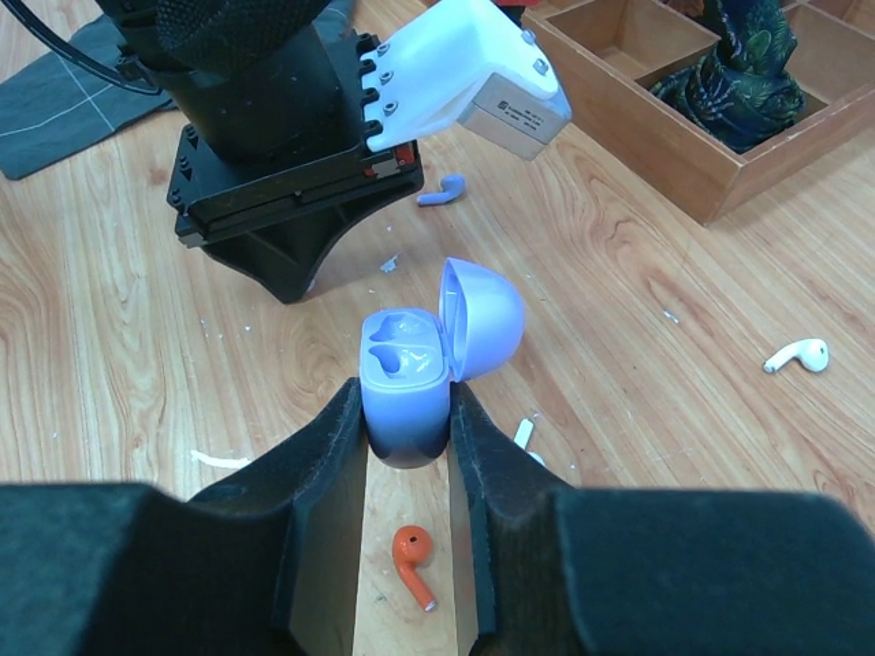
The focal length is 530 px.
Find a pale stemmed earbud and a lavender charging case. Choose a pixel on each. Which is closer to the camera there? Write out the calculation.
Pale stemmed earbud: pixel (812, 351), depth ≈ 26.9 cm
Lavender charging case: pixel (417, 351), depth ≈ 12.6 cm
Depths: 12.6 < 26.9
Answer: lavender charging case
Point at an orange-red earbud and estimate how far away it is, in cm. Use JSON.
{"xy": [412, 543], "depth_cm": 21.9}
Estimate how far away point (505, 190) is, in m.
0.343
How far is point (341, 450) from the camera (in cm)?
9.5
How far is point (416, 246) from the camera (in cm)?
31.8
